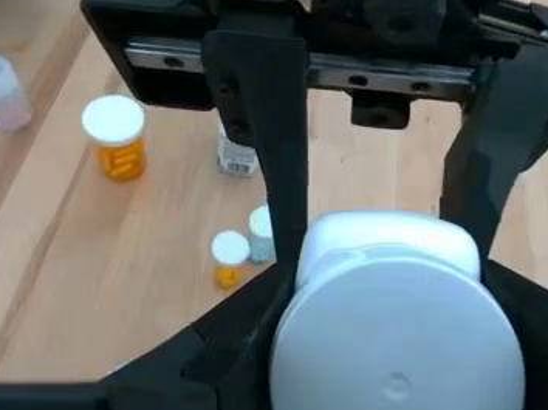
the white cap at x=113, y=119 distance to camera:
384 mm
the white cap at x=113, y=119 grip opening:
45 mm
